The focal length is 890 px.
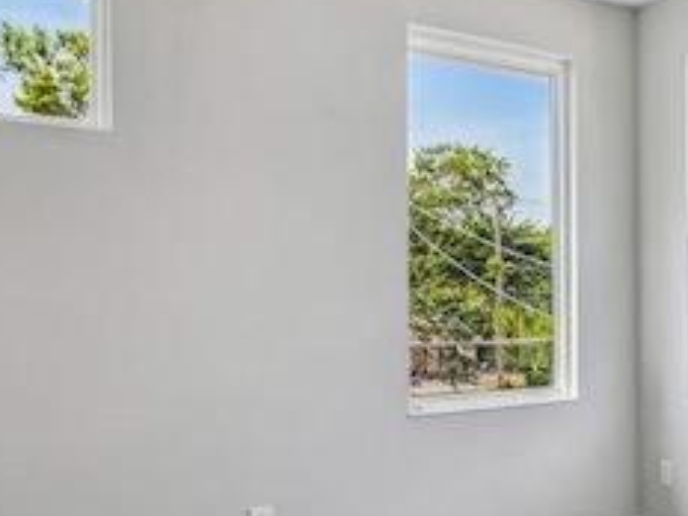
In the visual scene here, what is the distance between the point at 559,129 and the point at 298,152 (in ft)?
4.13

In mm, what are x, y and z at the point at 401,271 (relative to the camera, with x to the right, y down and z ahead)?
(245, 55, 3528)

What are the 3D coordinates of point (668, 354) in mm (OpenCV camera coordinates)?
(1446, 430, 3745)

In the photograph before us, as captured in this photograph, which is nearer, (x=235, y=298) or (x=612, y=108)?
(x=235, y=298)

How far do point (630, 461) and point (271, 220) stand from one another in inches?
77.6

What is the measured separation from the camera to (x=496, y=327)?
12.4 ft

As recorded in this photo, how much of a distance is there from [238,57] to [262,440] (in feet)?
4.41

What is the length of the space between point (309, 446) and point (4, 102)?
58.1 inches

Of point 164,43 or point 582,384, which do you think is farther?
point 582,384

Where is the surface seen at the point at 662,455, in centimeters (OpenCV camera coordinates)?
(143, 89, 377)

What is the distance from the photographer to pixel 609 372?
389cm

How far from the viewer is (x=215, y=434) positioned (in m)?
3.23

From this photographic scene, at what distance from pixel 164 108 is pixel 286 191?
0.48 metres

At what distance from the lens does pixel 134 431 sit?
3.14 m

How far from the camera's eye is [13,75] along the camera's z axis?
312 cm

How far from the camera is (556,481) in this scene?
375 centimetres

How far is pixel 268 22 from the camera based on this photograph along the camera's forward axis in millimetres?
3381

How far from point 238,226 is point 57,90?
0.68 meters

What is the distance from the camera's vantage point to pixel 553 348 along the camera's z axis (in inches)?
153

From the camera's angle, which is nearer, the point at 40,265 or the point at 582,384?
the point at 40,265

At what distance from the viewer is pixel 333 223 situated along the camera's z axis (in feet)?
11.3
